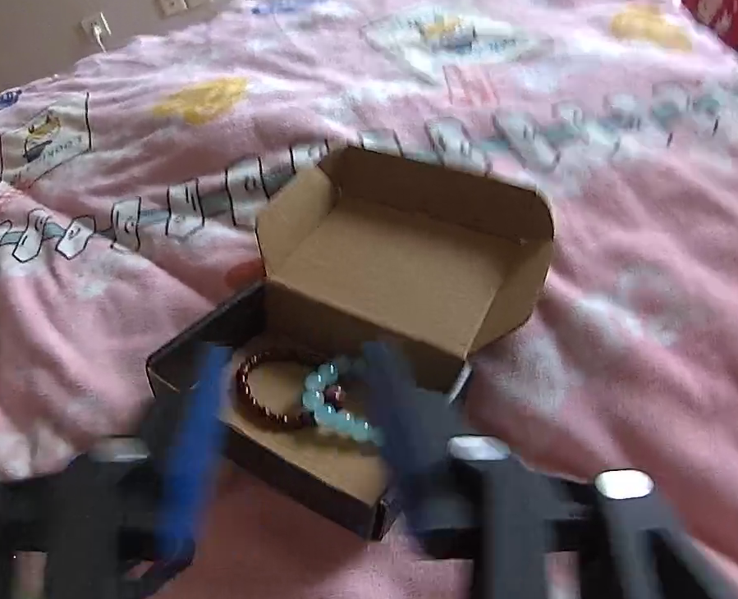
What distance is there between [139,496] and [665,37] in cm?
66.3

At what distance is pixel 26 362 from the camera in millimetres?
320

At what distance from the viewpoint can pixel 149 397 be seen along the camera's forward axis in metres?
0.302

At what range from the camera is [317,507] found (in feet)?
0.749

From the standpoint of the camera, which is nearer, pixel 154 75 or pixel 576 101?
pixel 576 101

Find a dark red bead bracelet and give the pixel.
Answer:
[273, 395]

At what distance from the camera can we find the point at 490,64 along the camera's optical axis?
1.577ft

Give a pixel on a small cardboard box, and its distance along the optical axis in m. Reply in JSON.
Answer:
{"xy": [408, 275], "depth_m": 0.314}

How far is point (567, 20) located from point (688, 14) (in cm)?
23.4

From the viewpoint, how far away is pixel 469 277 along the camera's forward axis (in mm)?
308

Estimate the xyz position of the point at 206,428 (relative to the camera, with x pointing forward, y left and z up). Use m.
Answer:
(0.090, 0.030, -0.025)

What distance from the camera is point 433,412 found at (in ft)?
0.312

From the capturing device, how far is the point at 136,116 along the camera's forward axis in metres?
0.504

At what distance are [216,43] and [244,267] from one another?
43.7 centimetres

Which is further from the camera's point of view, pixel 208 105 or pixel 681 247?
pixel 208 105

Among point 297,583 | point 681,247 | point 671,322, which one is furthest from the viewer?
point 681,247

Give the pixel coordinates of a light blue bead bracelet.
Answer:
(337, 408)

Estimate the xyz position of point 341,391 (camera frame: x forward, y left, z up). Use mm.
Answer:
(287, 15, -53)

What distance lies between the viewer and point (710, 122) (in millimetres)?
370

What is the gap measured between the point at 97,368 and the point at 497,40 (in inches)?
20.51
